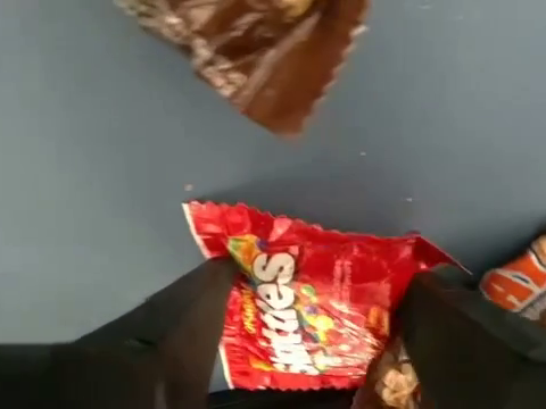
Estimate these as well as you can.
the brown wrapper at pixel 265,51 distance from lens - 6.9 centimetres.
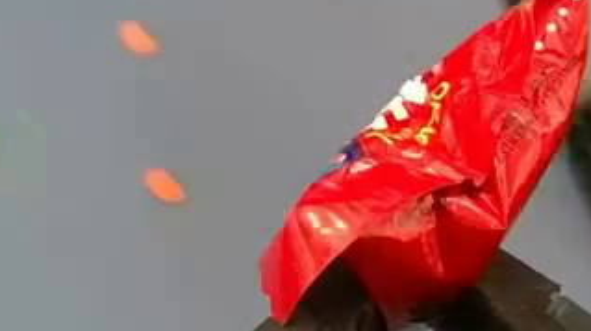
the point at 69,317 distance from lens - 32.3 centimetres.
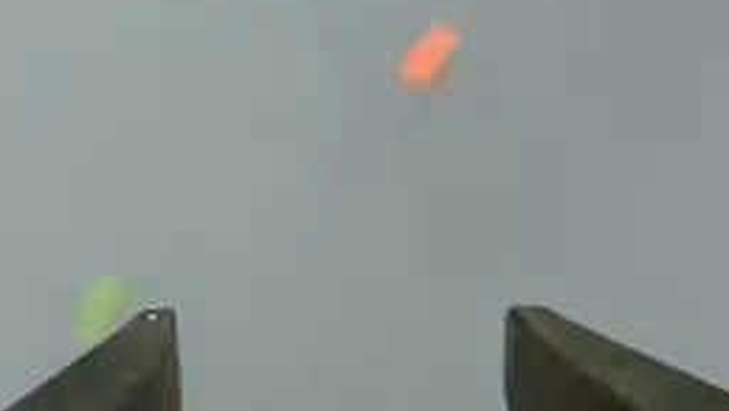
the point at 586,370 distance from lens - 8.8 centimetres.
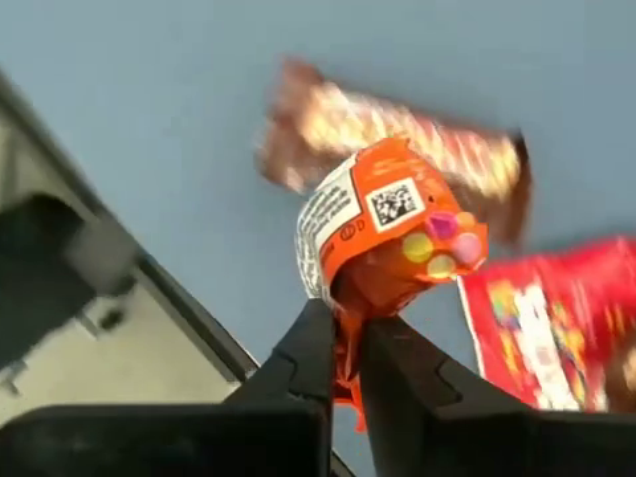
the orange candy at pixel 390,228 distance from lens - 7.8 centimetres.
